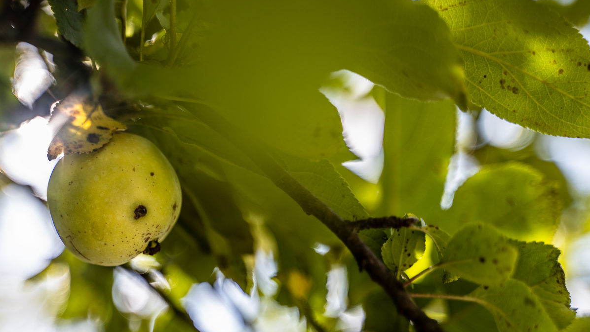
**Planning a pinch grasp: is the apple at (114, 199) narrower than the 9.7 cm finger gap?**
yes

